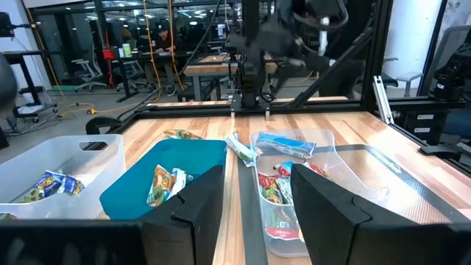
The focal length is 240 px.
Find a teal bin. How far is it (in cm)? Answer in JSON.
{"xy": [193, 155], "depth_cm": 43.8}
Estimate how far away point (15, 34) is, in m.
3.195
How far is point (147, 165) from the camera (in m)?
0.383
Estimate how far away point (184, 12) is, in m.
3.465
